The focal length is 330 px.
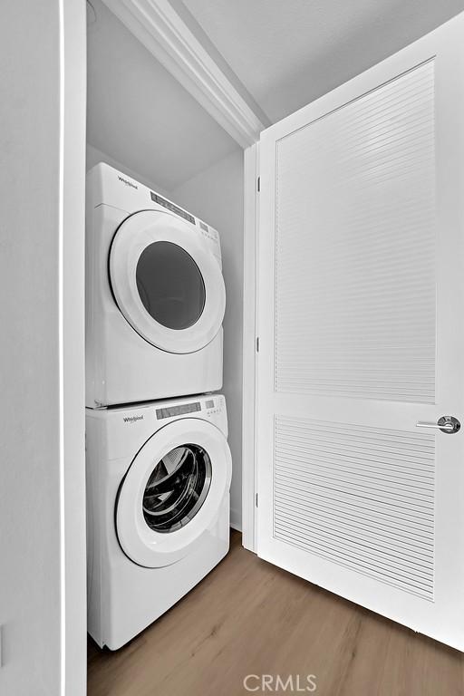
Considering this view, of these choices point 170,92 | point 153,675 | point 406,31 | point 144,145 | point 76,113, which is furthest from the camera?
point 144,145

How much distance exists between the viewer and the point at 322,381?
1422mm

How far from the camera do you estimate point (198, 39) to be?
1337mm

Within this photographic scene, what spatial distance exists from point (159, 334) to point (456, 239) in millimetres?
1104

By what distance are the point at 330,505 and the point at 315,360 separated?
2.01 ft

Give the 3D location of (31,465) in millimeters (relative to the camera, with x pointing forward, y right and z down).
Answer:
(804, -490, 287)

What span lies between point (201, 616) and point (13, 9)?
6.44 feet

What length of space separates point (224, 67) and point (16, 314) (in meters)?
1.45

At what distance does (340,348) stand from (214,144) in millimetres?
1393

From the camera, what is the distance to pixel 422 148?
3.86 feet

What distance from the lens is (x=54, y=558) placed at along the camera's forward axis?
85 centimetres

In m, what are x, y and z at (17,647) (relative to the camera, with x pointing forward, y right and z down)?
(0.78, -0.51, 0.71)

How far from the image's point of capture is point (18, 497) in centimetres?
78

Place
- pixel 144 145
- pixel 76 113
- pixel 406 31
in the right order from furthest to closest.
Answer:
pixel 144 145
pixel 406 31
pixel 76 113

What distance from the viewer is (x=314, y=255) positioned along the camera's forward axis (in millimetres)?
1451

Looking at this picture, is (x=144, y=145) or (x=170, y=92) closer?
(x=170, y=92)

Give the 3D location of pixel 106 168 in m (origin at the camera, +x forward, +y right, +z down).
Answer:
(1.21, -0.46, -0.66)

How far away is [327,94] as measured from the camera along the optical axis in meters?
1.40

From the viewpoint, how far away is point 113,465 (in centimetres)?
111

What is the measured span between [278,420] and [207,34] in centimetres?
168

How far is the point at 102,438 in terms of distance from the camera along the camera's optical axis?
110 cm

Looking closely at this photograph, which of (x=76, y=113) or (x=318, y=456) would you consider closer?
(x=76, y=113)

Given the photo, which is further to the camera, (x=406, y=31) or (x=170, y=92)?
(x=170, y=92)
